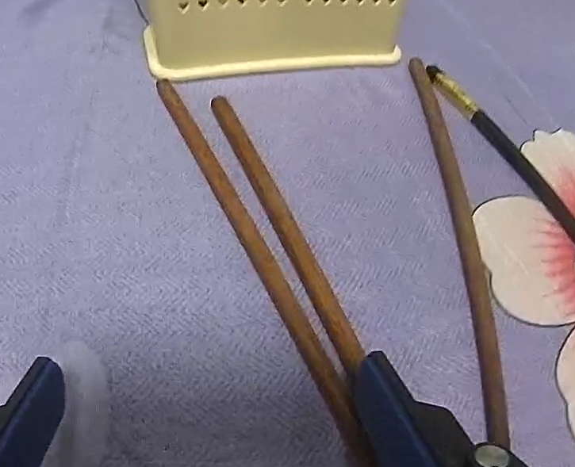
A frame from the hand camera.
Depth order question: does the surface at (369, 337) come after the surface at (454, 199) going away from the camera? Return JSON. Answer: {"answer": false}
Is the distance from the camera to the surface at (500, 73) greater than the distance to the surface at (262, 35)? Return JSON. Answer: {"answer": true}
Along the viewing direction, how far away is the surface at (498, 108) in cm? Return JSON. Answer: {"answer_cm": 23.3}
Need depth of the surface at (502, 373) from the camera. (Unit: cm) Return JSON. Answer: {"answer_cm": 13.6}
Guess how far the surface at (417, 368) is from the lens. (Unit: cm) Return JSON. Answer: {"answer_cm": 13.6}
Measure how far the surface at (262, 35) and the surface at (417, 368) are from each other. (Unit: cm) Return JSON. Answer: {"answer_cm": 16.0}
